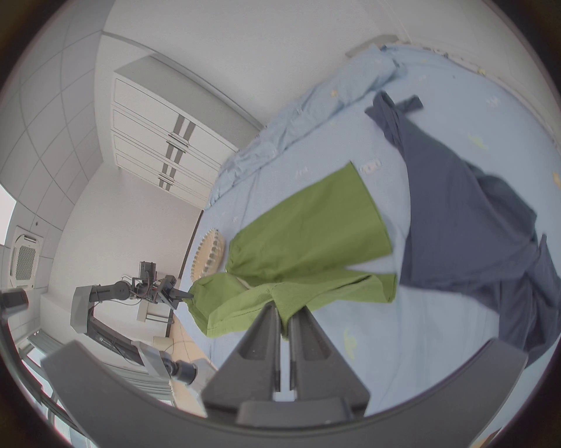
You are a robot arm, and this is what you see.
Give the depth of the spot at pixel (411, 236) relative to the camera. 17.9 cm
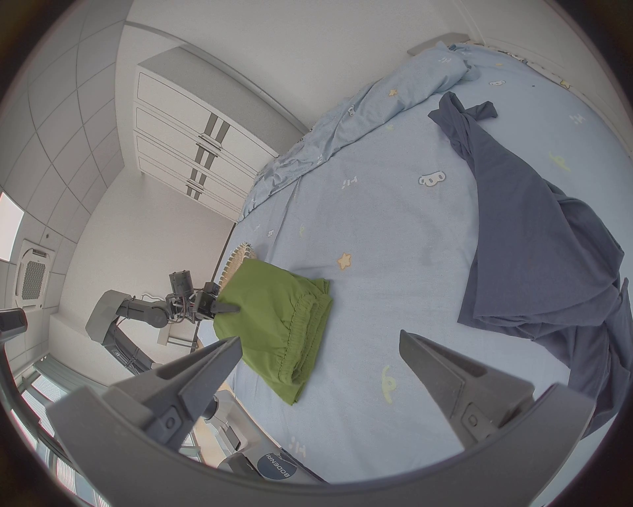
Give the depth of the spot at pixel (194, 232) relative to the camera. 295.9 cm
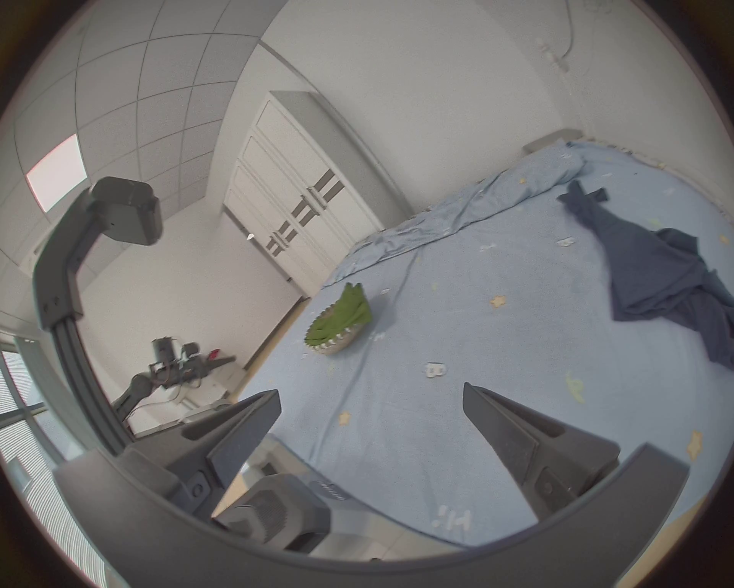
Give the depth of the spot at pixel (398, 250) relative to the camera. 99.9 cm
